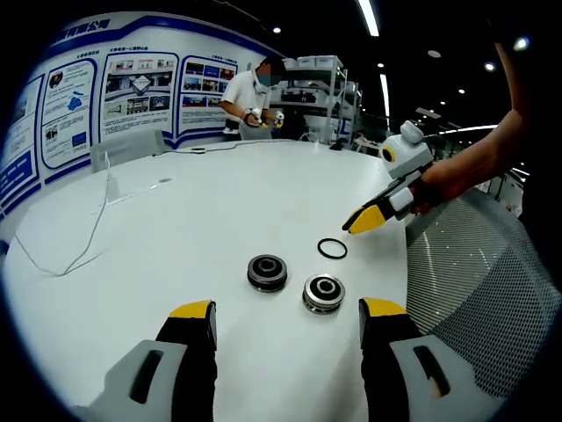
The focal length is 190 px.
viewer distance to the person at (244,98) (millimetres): 1310
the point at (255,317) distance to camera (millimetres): 152
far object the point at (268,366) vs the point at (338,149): point at (338,149)
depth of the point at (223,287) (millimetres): 179
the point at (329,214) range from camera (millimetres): 356
